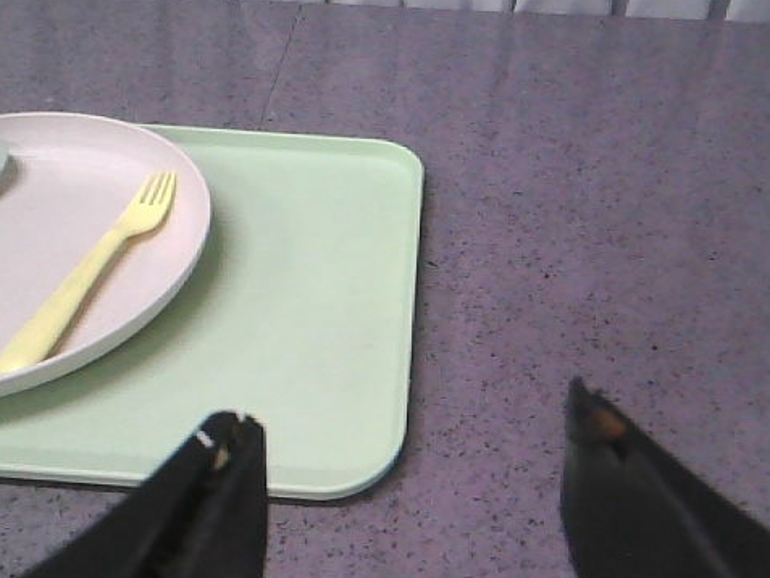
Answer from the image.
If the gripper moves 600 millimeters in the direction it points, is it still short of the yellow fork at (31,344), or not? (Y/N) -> N
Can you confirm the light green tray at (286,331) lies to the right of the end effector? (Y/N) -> N
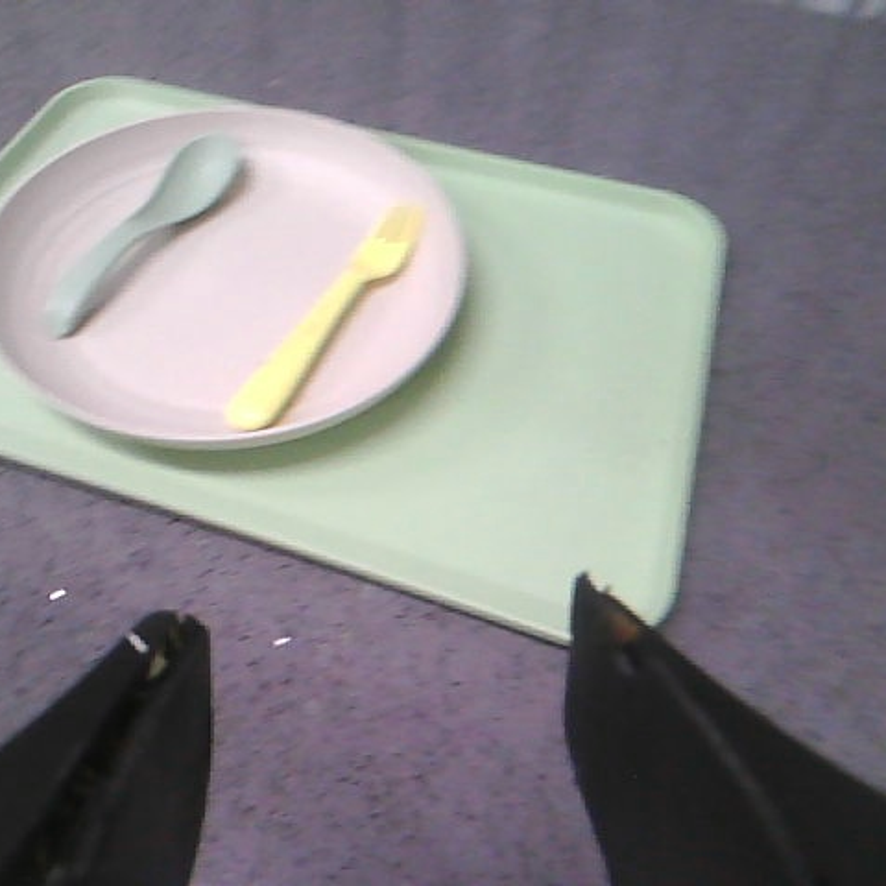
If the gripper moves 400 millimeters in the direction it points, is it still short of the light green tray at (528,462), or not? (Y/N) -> N
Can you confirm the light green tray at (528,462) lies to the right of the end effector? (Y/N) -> Y
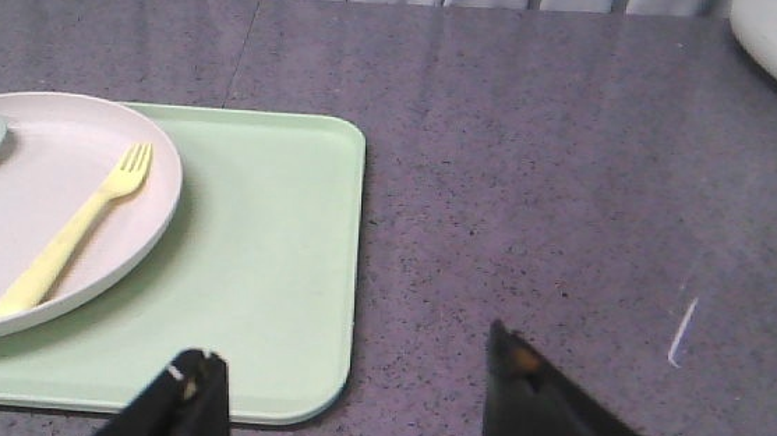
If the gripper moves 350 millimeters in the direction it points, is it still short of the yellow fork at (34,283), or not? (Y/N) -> N
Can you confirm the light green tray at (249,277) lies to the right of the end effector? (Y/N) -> N
